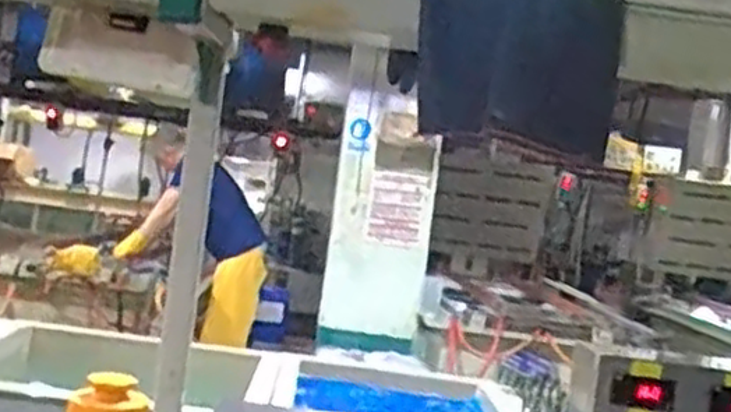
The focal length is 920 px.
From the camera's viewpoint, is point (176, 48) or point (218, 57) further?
point (176, 48)

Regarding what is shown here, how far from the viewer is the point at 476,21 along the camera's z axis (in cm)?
125.6

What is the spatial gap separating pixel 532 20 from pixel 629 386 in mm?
585

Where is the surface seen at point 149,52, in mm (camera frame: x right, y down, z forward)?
(-342, -243, 1452)

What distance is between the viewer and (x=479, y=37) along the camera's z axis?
126.9 centimetres

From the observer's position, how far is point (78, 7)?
4.432 feet

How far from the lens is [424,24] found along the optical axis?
4.185 feet

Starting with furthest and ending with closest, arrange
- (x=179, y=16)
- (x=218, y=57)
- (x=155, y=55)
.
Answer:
(x=155, y=55), (x=218, y=57), (x=179, y=16)

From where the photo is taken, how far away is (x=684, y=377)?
1.447m

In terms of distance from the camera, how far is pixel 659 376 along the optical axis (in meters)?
1.441

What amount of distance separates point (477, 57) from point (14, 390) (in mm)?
1909

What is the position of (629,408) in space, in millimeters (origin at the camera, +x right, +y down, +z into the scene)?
(405, 310, 1430)

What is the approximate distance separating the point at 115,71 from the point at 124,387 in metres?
0.567

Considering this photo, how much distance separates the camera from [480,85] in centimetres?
131.3

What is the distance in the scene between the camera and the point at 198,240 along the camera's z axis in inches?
53.77

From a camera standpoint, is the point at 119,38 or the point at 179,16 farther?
the point at 119,38

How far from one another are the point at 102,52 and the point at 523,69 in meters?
0.648

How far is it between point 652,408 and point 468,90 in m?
0.572

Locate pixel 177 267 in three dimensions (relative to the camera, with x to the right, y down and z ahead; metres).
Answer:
(-0.278, 0.091, 1.361)

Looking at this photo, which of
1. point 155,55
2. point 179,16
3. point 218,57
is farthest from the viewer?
point 155,55

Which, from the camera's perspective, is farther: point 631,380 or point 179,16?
point 631,380

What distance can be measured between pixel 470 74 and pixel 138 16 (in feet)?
1.681

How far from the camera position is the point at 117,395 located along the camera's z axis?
64.70 inches
